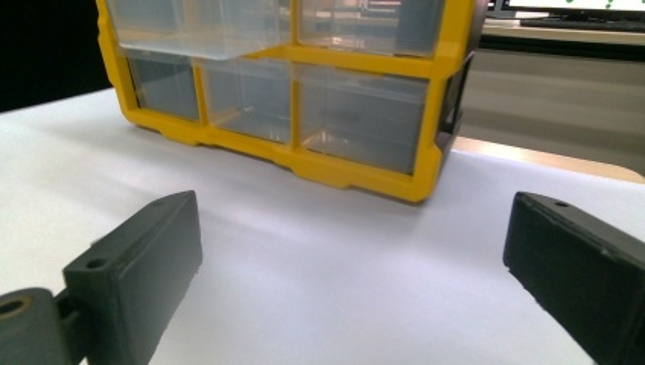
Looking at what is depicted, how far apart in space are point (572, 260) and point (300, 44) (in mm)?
256

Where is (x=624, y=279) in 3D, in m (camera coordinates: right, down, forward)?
(0.056, 0.018, 0.061)

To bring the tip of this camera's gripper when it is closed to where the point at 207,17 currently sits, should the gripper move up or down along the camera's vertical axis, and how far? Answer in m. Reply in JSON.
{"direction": "up", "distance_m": 0.119}

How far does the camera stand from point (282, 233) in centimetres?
25.0

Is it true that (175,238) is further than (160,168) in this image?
No

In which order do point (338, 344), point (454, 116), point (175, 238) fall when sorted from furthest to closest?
point (454, 116) → point (338, 344) → point (175, 238)

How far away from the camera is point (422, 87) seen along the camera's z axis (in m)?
0.24

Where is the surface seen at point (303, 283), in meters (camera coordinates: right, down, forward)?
(-0.012, 0.064, 0.208)

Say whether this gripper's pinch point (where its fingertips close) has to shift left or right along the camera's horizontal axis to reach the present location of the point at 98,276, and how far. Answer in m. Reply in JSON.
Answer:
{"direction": "left", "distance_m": 0.048}

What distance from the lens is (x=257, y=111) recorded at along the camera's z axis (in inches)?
13.22

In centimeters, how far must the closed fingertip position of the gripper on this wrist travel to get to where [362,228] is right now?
14.9

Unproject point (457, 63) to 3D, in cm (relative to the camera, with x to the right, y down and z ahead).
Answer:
(9.1, -8.0, 22.1)

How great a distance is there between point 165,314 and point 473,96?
52.93 inches

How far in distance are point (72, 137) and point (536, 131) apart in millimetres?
1335

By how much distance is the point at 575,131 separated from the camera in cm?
112.5

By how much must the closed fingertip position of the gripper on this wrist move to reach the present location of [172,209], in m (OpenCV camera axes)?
(-0.045, 0.000, -0.032)

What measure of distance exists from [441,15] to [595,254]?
7.90 inches

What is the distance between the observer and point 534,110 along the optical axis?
3.779 feet

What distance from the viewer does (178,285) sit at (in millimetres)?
80

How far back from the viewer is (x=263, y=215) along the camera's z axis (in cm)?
27.0

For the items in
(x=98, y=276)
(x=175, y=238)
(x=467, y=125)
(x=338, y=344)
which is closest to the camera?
(x=98, y=276)

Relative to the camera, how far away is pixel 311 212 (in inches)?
10.80

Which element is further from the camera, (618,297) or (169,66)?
(169,66)

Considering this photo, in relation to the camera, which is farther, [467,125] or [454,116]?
[467,125]

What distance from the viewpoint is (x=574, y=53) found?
3.380 ft

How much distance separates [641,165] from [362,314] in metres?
1.37

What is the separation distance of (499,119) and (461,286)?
1198mm
